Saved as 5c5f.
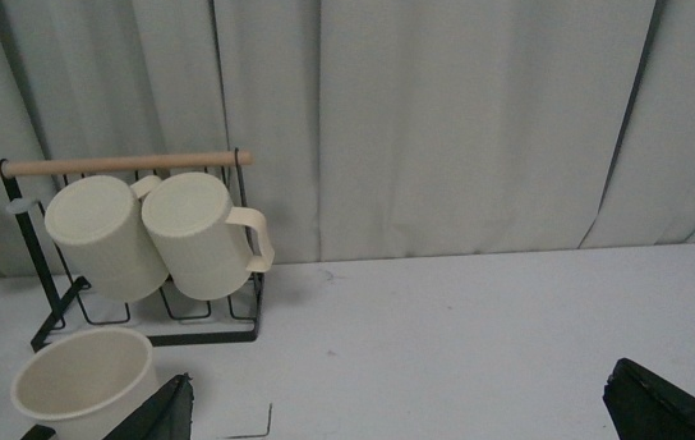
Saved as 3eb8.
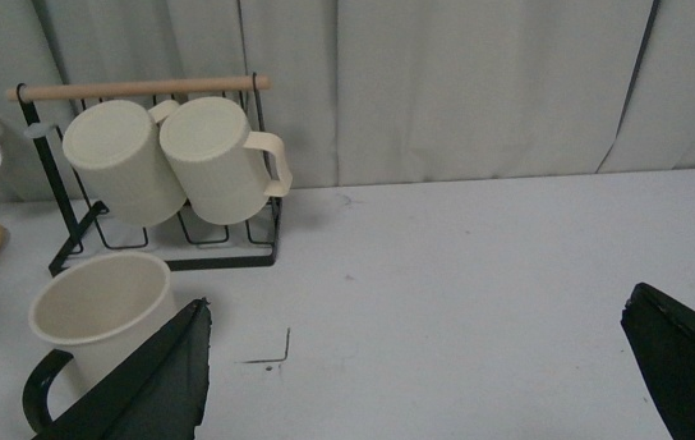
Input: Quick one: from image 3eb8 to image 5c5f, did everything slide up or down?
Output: down
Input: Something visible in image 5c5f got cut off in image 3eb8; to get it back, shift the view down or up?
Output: up
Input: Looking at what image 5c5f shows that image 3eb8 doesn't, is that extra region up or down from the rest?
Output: up
